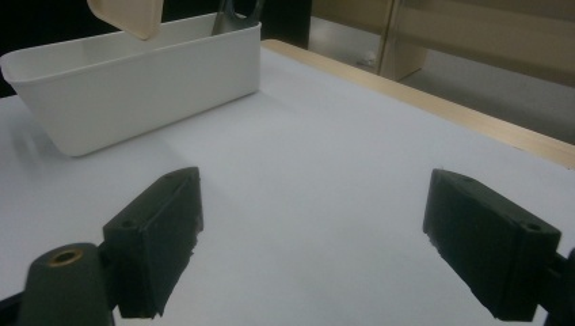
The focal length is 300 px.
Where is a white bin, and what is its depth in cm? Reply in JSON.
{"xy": [105, 86], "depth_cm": 29.6}
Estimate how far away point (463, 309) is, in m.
0.198
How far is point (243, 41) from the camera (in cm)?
37.0
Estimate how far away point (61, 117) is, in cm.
28.9
